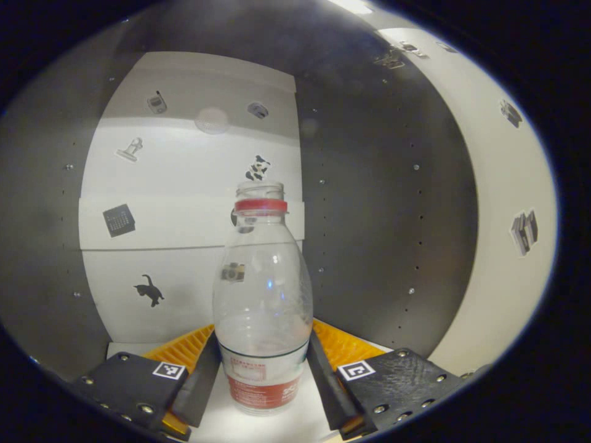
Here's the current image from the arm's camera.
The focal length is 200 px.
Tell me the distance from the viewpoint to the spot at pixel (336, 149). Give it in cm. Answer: The camera is 30.1 centimeters from the spot at pixel (336, 149).
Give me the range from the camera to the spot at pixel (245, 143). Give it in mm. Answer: The depth is 307 millimeters.
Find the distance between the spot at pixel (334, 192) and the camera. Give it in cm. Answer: The depth is 31.2 centimeters.
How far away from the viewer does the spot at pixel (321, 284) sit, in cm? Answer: The depth is 33.1 centimeters.
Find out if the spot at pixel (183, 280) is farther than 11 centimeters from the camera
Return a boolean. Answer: true
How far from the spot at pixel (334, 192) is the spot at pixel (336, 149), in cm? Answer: Somewhere around 8.2 centimeters.
